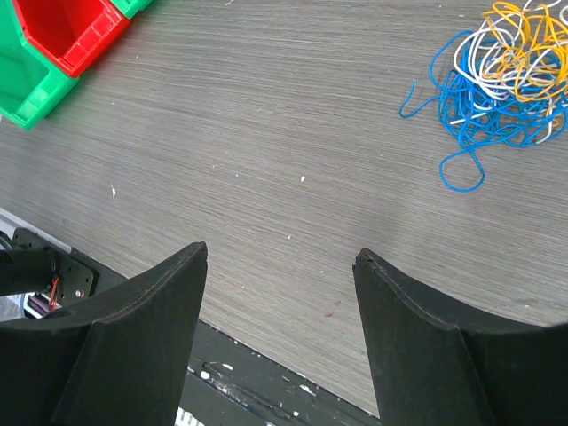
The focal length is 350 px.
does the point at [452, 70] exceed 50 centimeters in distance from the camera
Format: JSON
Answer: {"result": false}
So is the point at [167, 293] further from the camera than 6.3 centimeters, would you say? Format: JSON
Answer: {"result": true}
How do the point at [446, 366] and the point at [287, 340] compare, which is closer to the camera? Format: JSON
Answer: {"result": "point at [446, 366]"}
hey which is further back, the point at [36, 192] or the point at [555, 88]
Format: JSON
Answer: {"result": "point at [36, 192]"}
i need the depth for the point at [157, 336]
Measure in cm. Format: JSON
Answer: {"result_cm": 9.5}
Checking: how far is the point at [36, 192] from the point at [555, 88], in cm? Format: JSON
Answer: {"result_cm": 66.3}
